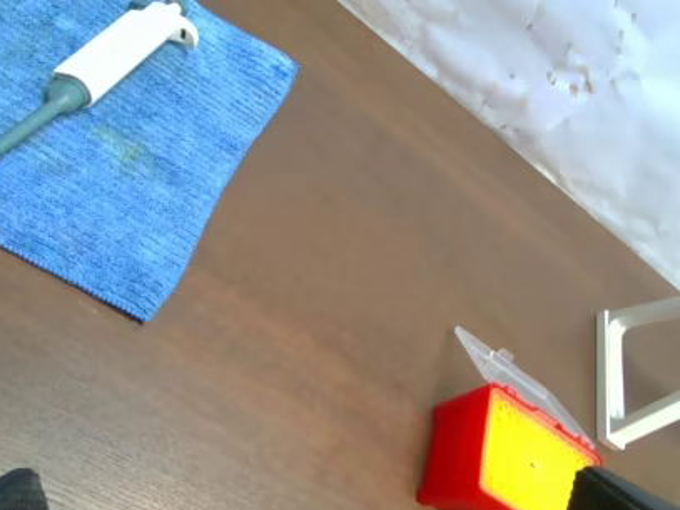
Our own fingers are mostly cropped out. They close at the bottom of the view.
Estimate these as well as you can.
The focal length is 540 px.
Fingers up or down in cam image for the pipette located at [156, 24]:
Up
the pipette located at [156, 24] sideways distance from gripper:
Left 131 millimeters
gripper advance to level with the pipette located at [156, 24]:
387 millimeters
